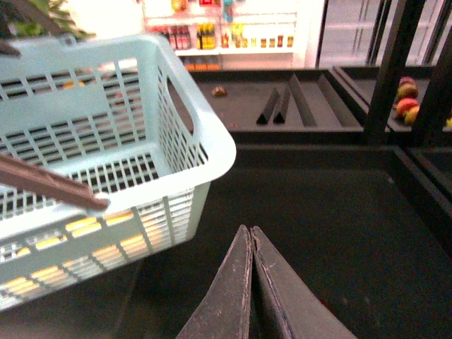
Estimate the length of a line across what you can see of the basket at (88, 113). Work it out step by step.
True span ≈ 30.5 cm
Edge pixels: (117, 38), (117, 266)
Span in pixels = 266 - 38 = 228 px
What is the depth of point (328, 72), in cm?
137.4
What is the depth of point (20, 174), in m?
0.158
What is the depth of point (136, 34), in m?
0.397
